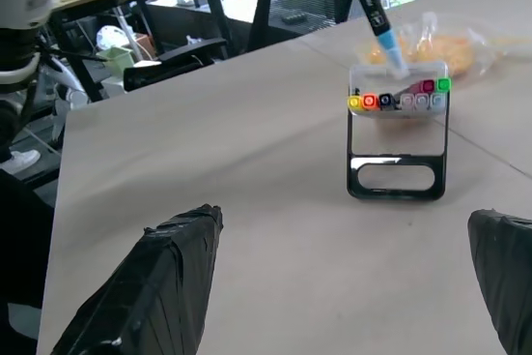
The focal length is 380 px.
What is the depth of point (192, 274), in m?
0.079
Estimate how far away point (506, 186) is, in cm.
30.1
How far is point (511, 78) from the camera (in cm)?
43.6
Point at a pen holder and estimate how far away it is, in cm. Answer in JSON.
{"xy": [378, 143], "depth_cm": 36.2}
